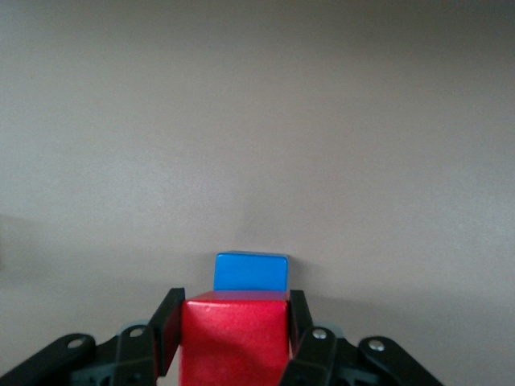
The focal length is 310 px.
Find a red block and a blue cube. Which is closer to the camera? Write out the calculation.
Red block: pixel (232, 338), depth ≈ 14.5 cm
Blue cube: pixel (251, 271), depth ≈ 20.5 cm
Comparison: 14.5 < 20.5
Closer to the camera: red block
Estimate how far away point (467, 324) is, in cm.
23.5
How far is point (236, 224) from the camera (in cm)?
26.4
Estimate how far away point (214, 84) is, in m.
0.283
